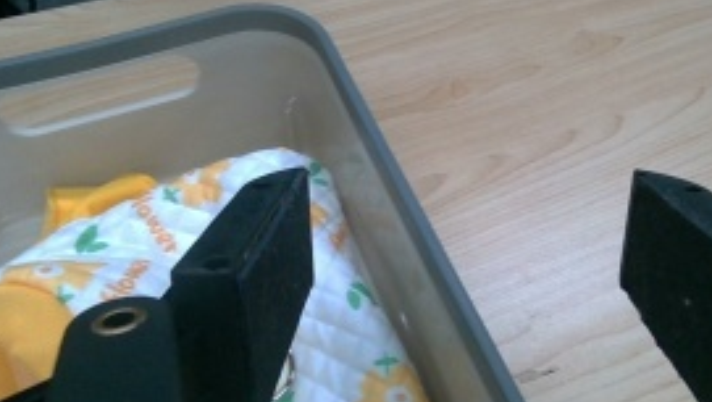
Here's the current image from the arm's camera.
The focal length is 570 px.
Operator: Does the point at column 518, row 3 lie farther from the camera than the point at column 151, row 156?
Robot: yes
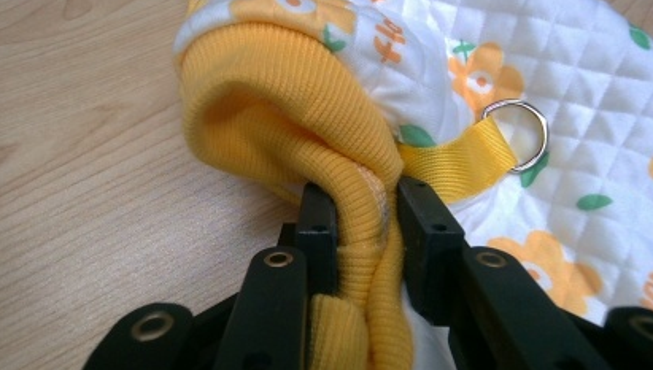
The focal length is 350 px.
Operator: Does the point at column 547, row 175 lie farther from the camera than the point at column 504, row 273?
Robot: yes
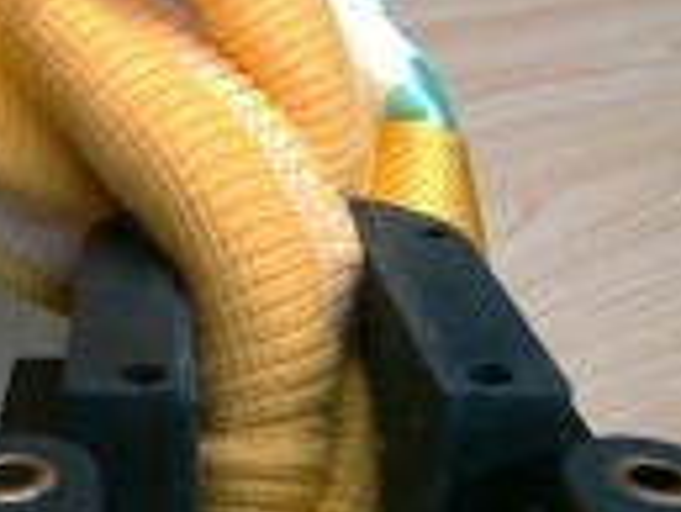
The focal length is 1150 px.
Operator: Does the point at column 673, row 182 lie farther from the camera than the point at column 18, row 113?
Robot: yes
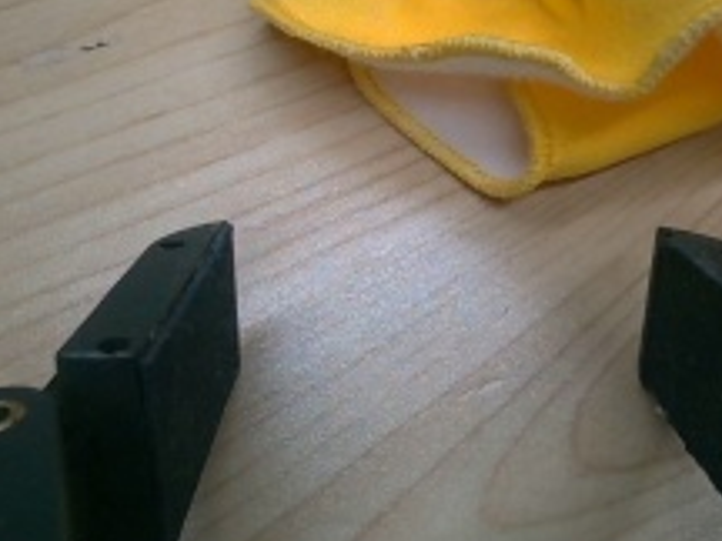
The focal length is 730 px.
Operator: Does the point at column 135, row 61 lie farther from the camera than the point at column 215, row 409?
Robot: yes
